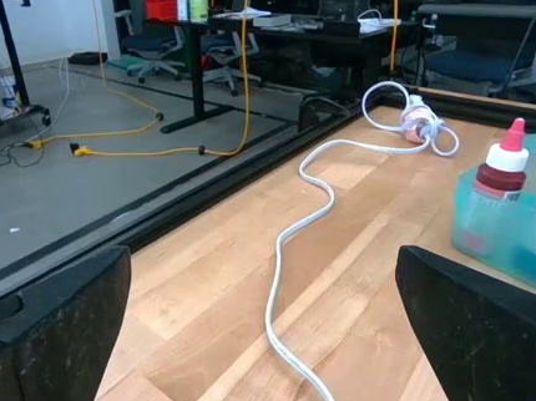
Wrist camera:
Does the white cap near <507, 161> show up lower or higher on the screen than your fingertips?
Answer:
higher
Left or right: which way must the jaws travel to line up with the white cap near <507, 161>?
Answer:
right
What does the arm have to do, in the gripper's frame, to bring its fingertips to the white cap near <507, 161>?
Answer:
8.2 inches to the right, 1.0 inches down, 8.4 inches forward
